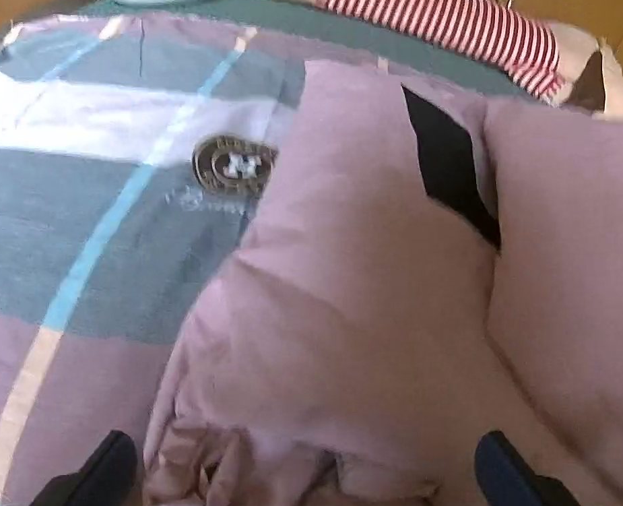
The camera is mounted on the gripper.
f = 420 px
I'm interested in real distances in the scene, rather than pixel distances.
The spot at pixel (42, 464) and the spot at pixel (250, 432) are 10.5 cm apart.
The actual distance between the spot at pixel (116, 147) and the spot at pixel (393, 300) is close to 26.4 cm.
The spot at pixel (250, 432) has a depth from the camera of 14.3 cm.
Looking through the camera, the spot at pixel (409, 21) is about 77.7 cm away.
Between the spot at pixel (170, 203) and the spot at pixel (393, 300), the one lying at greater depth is the spot at pixel (170, 203).
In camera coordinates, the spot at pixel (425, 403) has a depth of 14.3 cm.
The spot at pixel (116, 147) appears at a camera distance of 30.9 cm.
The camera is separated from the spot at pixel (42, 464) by 14.2 cm.
